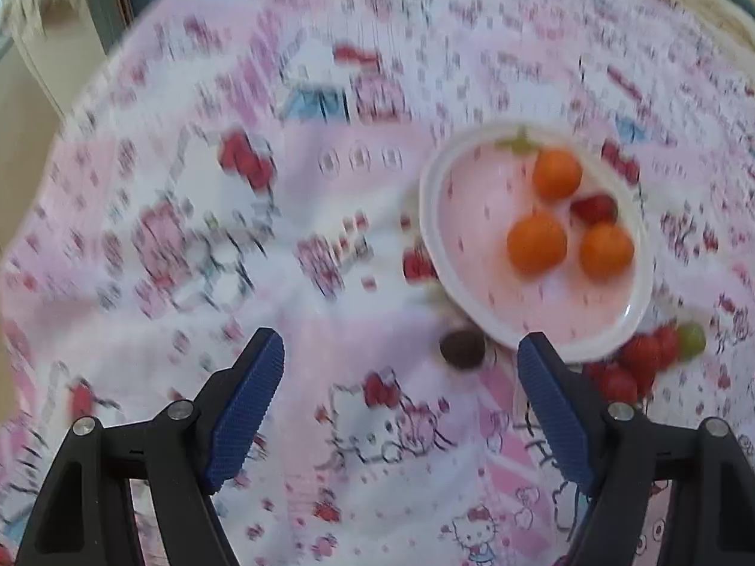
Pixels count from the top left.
**Suppose the right arm holds the white plate at pixel column 439, row 237 and the left arm holds the dark grape at pixel column 462, row 348, each across its width. Which arm has its fingers closer together, left arm or right arm?
[1] left arm [2] right arm**
1

**To describe the white plate at pixel column 439, row 237 compared to the dark grape at pixel column 462, row 348 in real life, which word is inaccurate, bigger or smaller?
[1] bigger [2] smaller**
2

